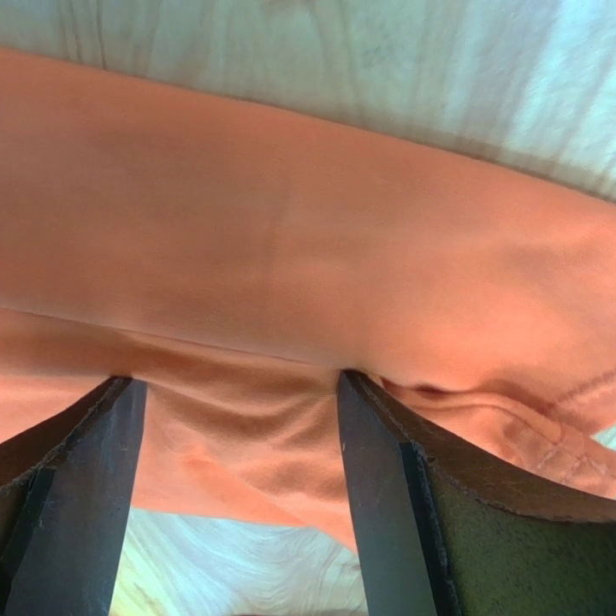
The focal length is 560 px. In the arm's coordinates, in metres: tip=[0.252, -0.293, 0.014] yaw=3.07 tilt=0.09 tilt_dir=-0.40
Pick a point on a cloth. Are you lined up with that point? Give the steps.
Cloth: pixel (3, 225)
Spot straight below the gripper: (242, 384)
Error right in the picture ≈ -0.050 m
Error up in the picture ≈ 0.050 m
Picture right, in the arm's axes = (cos(yaw), sin(yaw)) = (cos(3.07), sin(3.07)) = (-0.997, 0.072)
Picture up, in the arm's axes = (-sin(yaw), cos(yaw)) = (-0.072, -0.997)
Move = error right × picture right + error up × picture up = -0.050 × (-0.997, 0.072) + 0.050 × (-0.072, -0.997) = (0.046, -0.053) m
New position = tip + move = (0.252, -0.293) + (0.046, -0.053) = (0.298, -0.346) m
Length of the move = √(0.046² + (-0.053)²) = 0.070 m
Lined up (within 0.02 m)? 0.070 ≥ 0.02, so no
